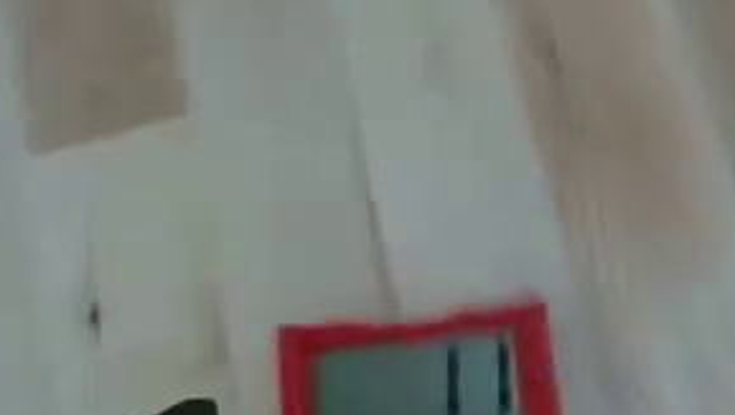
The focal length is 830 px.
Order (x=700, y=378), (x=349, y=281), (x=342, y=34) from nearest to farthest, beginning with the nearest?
(x=700, y=378) → (x=349, y=281) → (x=342, y=34)

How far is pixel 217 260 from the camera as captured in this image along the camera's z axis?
0.214 m

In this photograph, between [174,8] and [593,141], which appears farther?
[174,8]

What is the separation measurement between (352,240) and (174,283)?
0.155 feet

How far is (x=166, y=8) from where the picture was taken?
0.794ft

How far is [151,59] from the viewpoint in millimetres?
237

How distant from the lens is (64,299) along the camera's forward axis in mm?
217

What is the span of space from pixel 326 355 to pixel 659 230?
0.283 ft

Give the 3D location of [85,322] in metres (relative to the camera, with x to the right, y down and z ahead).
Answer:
(-0.072, 0.030, 0.214)

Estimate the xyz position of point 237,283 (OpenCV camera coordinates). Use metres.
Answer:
(-0.033, 0.020, 0.211)

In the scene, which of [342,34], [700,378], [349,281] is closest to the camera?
[700,378]

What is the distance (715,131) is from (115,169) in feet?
0.513

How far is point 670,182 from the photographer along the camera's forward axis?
203 mm

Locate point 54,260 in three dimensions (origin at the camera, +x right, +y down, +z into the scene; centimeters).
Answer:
(-8.2, 1.4, 22.1)

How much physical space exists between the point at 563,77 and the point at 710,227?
54 mm

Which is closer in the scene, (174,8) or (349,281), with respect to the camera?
(349,281)

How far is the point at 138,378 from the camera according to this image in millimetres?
207

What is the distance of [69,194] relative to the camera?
0.745ft

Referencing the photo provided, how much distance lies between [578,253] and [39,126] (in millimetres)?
150

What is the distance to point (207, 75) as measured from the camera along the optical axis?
0.764ft

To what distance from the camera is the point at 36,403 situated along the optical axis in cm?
20.8

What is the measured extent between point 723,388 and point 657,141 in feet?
0.208
